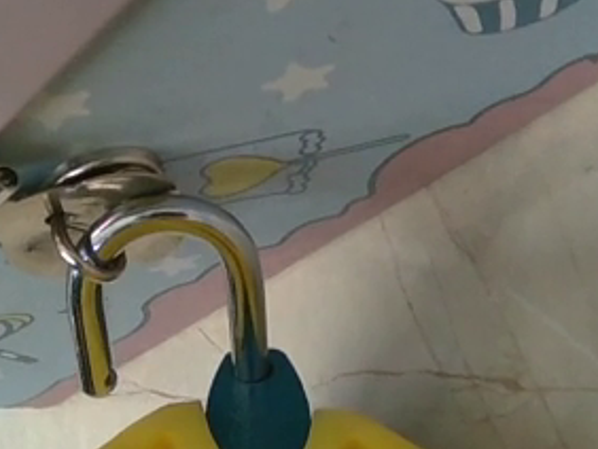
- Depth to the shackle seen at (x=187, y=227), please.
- 3.4 inches
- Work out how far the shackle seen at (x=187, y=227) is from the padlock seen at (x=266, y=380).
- 0.8 inches
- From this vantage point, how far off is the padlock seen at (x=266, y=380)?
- 3.8 inches
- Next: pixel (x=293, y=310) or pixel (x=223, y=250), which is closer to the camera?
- pixel (x=223, y=250)
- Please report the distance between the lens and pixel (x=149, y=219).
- 3.3 inches
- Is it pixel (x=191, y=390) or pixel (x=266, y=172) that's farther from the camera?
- pixel (x=191, y=390)
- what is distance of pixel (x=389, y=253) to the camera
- 4.6 inches
